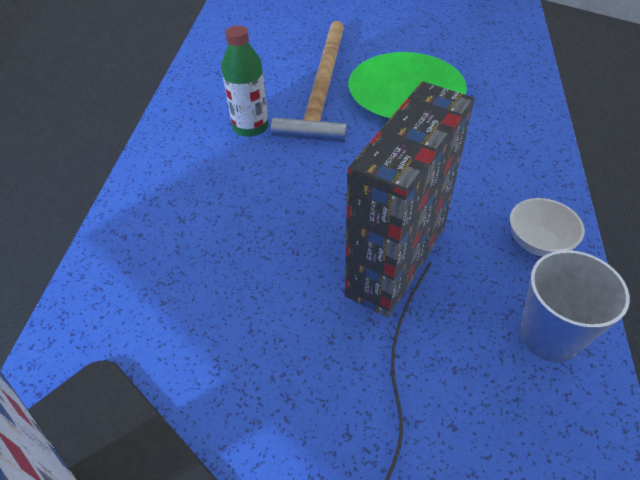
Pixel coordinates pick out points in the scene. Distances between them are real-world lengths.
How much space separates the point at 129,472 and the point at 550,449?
1.291ft

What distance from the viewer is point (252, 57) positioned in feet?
2.412

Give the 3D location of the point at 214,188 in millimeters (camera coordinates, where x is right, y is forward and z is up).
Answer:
(-146, 748, 71)

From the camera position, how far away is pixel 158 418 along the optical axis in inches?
20.83

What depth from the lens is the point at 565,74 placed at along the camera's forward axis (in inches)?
87.40

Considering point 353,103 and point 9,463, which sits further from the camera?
point 353,103

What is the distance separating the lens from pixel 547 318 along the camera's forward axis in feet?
1.677

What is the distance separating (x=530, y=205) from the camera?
26.72 inches

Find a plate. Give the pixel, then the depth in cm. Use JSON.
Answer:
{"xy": [398, 79], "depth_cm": 89.8}

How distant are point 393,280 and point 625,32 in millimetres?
2467

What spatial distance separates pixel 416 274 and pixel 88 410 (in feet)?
1.259

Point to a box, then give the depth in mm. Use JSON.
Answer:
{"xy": [402, 194], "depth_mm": 458}

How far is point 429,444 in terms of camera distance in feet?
1.696

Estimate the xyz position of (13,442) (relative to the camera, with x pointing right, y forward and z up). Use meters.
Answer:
(-0.170, 0.300, -0.112)

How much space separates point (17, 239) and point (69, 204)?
19.3cm

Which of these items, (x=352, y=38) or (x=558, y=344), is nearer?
(x=558, y=344)

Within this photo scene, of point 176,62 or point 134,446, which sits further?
point 176,62

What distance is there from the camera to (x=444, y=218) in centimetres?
65.7

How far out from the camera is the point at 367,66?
90.9 centimetres
